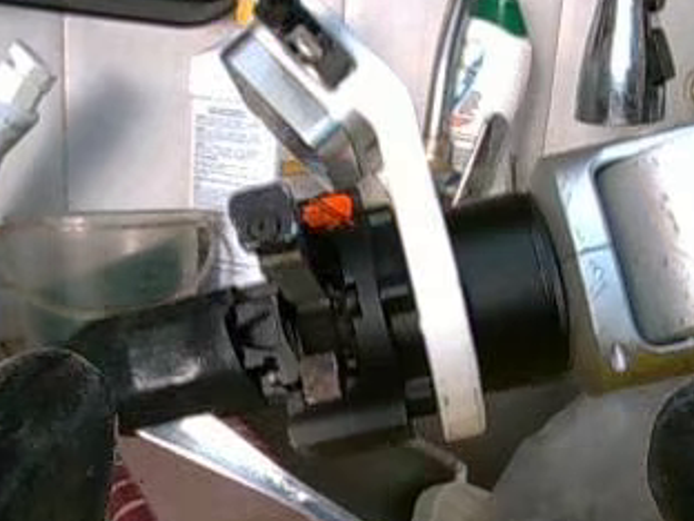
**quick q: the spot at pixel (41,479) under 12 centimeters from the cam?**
yep

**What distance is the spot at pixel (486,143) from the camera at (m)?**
about 0.620 meters

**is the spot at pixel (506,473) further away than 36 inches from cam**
nope

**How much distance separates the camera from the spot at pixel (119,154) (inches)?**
about 23.4 inches

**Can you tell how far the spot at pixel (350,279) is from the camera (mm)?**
about 207 millimeters

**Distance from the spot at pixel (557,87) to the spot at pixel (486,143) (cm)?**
about 16.3 centimeters

